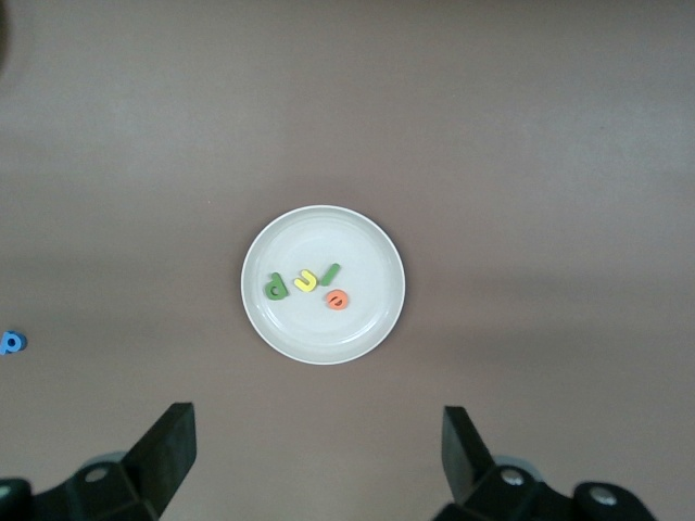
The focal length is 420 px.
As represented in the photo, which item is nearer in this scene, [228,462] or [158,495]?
[158,495]

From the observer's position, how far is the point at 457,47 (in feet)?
1.581

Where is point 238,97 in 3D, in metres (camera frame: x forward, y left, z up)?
(0.495, 0.132, 0.195)

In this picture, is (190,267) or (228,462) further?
(228,462)

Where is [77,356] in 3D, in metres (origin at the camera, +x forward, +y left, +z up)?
(0.559, 0.366, -0.127)

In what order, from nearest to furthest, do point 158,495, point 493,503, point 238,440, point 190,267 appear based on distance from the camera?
point 493,503 → point 158,495 → point 190,267 → point 238,440

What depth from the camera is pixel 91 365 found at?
1.840 feet

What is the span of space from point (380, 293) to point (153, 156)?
324 mm

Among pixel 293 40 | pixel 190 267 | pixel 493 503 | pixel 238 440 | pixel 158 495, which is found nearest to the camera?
pixel 493 503

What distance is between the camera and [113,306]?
1.787ft

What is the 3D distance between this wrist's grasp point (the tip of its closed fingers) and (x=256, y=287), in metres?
0.375

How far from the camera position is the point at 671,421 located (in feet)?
1.837

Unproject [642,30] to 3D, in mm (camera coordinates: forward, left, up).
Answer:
(476, -333, 264)

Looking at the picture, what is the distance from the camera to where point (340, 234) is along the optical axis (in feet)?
1.693

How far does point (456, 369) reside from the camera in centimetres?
55.2

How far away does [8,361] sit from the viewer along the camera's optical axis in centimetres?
56.2

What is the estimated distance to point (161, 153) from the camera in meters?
0.508

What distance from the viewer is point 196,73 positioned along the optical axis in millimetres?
491

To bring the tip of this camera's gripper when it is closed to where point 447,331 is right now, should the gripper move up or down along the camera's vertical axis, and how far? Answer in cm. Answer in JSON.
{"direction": "down", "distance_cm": 3.0}

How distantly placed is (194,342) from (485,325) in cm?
38.0

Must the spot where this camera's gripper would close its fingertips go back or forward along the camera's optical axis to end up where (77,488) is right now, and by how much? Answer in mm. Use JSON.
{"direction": "back", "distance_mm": 64}

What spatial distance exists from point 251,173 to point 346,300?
7.70 inches

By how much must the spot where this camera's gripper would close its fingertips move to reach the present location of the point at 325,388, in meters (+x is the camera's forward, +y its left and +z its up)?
(0.396, 0.023, -0.108)

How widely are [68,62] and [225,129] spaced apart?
198 millimetres

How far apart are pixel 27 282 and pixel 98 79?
0.275 m

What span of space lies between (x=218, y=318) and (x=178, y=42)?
336 mm

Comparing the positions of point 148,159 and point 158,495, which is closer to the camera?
point 158,495
